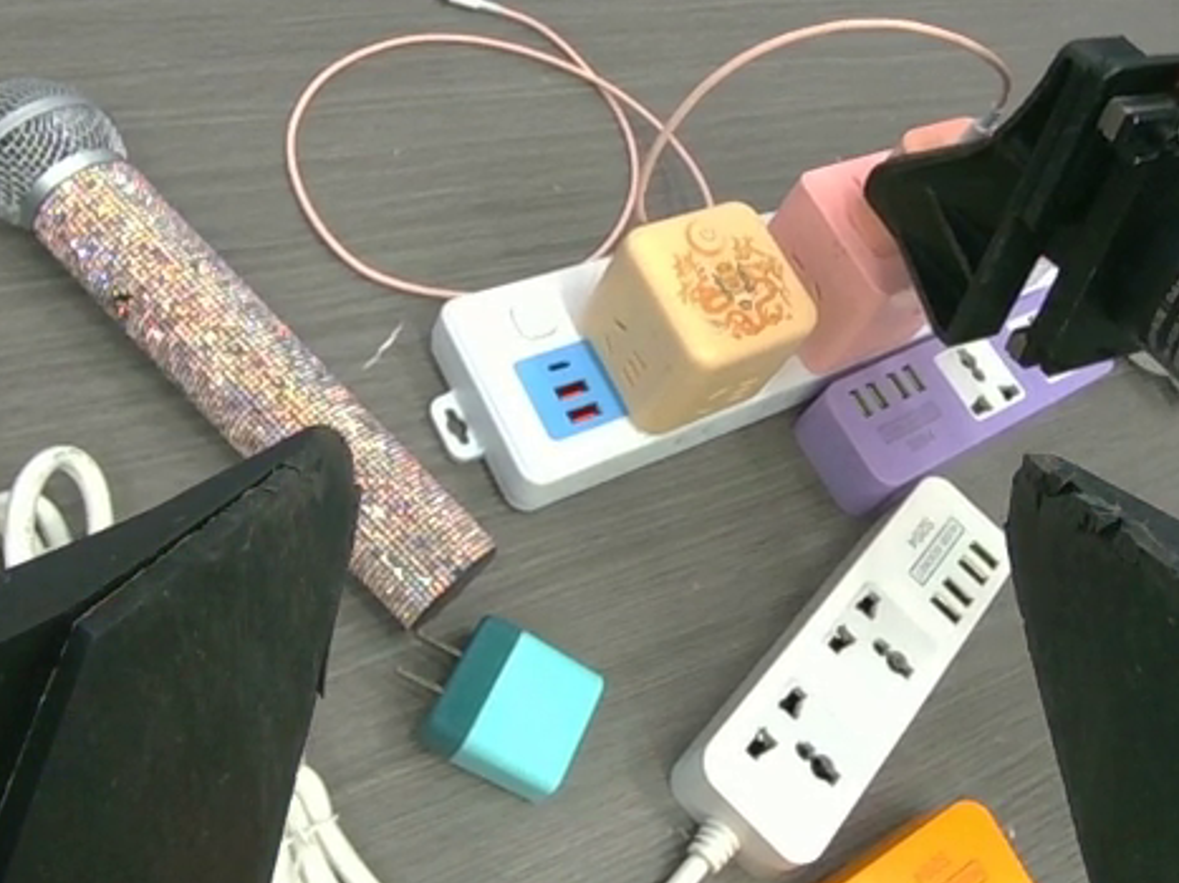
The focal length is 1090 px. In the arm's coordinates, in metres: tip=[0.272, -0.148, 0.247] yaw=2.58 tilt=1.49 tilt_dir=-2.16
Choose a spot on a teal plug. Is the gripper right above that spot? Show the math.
Teal plug: pixel (513, 707)
Spot straight below the gripper: (423, 820)
Gap right in the image ≈ 0.019 m
Gap up in the image ≈ 0.028 m
Image right, in the arm's axes = (cos(yaw), sin(yaw)) = (cos(2.58), sin(2.58)) = (-0.846, 0.533)
Image up, in the arm's axes = (-sin(yaw), cos(yaw)) = (-0.533, -0.846)
Move = gap right × image right + gap up × image up = 0.019 × (-0.846, 0.533) + 0.028 × (-0.533, -0.846) = (-0.031, -0.014) m
Target = tip + move = (0.272, -0.148) + (-0.031, -0.014) = (0.241, -0.162) m
Distance to move = √((-0.031)² + (-0.014)²) = 0.034 m
Lined up (within 0.02 m)? 0.034 ≥ 0.02, so no
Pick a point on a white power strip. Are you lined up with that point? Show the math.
White power strip: pixel (781, 763)
Spot straight below the gripper: (423, 820)
Gap right in the image ≈ 0.106 m
Gap up in the image ≈ 0.019 m
Image right, in the arm's axes = (cos(yaw), sin(yaw)) = (cos(2.58), sin(2.58)) = (-0.846, 0.533)
Image up, in the arm's axes = (-sin(yaw), cos(yaw)) = (-0.533, -0.846)
Move = gap right × image right + gap up × image up = 0.106 × (-0.846, 0.533) + 0.019 × (-0.533, -0.846) = (-0.100, 0.040) m
Target = tip + move = (0.272, -0.148) + (-0.100, 0.040) = (0.172, -0.108) m
Distance to move = √((-0.100)² + 0.040²) = 0.108 m
Lined up (within 0.02 m)? 0.108 ≥ 0.02, so no
